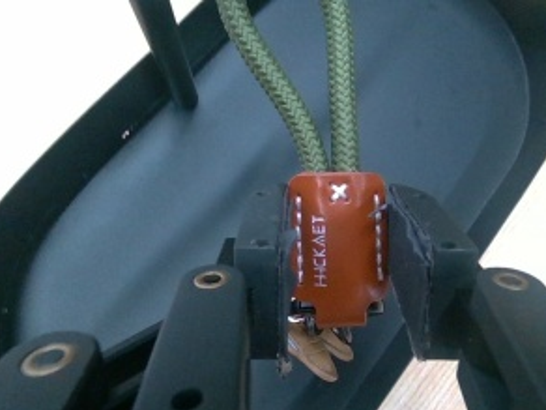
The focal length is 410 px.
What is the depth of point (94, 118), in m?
0.158
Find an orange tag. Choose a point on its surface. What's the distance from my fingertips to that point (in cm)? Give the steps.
Where the fingertips would meet: at (348, 232), depth ≈ 11.2 cm
Orange tag: at (337, 201), depth ≈ 10.0 cm
Forward = object depth - fingertip depth = 10.0 - 11.2 = -1.2 cm
Right of the fingertips ≈ -0.4 cm
Down from the fingertips ≈ -0.8 cm
Straight-line distance = √(forward² + right² + down²) = √((-1.2)² + (-0.4)² + (-0.8)²) = 1.5 cm
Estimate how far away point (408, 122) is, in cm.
19.8
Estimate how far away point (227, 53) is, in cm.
19.5
